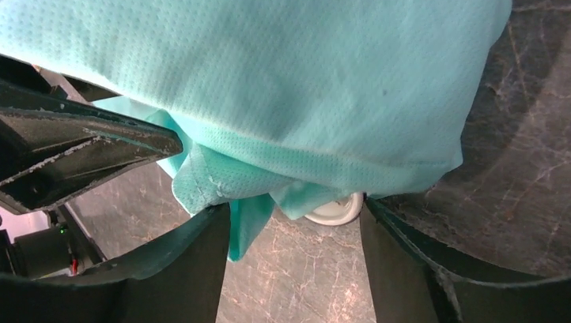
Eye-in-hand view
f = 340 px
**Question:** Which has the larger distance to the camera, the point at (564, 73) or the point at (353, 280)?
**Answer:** The point at (353, 280)

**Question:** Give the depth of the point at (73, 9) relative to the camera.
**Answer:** 0.077 m

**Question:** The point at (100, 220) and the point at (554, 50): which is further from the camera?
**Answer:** The point at (100, 220)

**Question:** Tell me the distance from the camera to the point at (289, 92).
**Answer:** 0.091 m

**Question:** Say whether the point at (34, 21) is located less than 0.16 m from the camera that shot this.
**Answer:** Yes

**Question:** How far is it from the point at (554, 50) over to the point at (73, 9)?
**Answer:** 0.127 m

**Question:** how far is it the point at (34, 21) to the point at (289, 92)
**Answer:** 0.059 m

